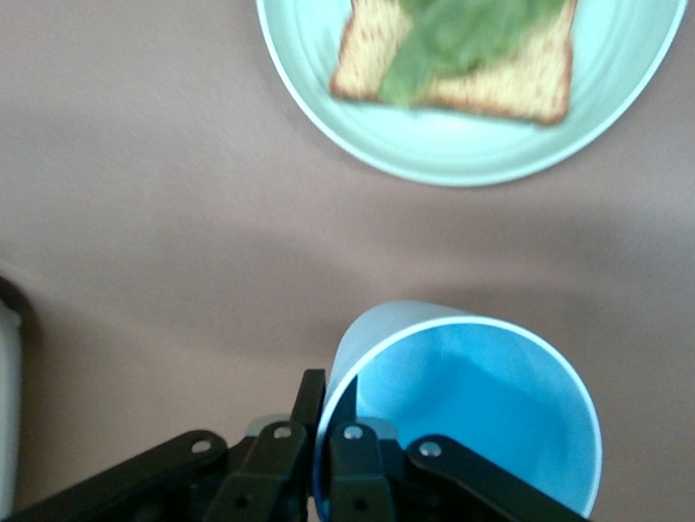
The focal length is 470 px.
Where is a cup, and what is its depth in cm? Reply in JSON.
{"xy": [465, 377], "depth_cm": 19.8}
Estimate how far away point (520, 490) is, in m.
0.096
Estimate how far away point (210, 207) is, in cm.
27.0
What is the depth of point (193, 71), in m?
0.260
